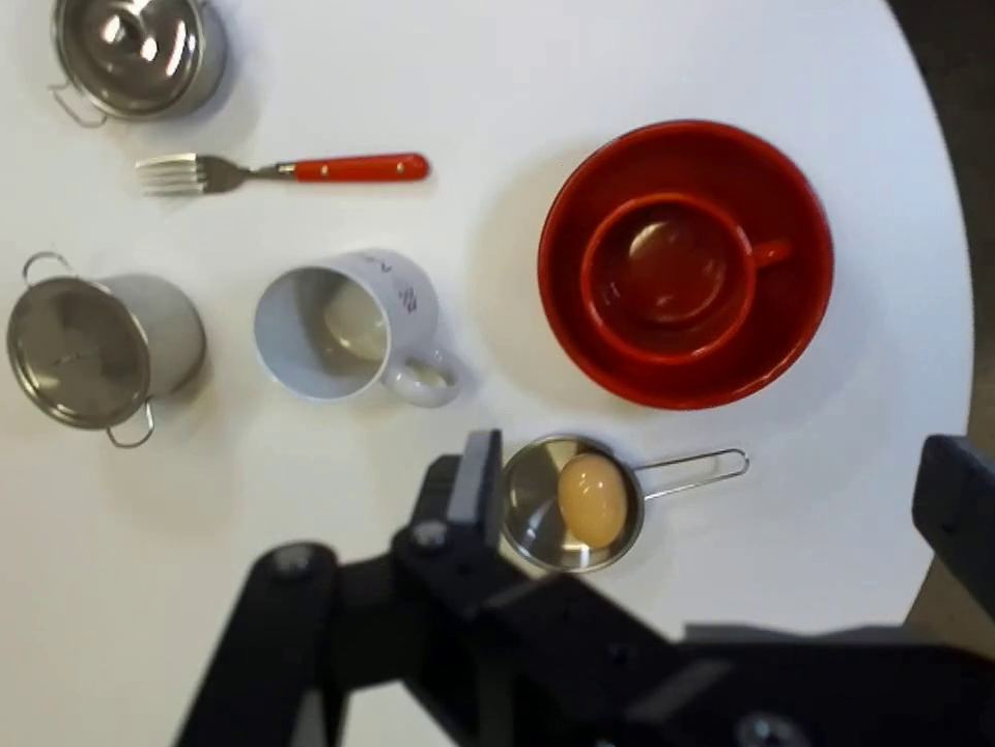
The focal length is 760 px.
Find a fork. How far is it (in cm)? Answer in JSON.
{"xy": [187, 174], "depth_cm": 50.8}
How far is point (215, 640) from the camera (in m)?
0.600
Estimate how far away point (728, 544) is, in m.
0.517
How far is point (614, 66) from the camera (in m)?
0.456
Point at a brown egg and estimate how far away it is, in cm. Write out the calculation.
Pixel: (592, 489)
Edges: (592, 453), (592, 546)
Size in pixels = 546 − 453 = 93 px
Real size ≈ 5.8 cm
Distance = focal length × real size / size in pixels = 760 × 5.8 / 93 = 47.4 cm
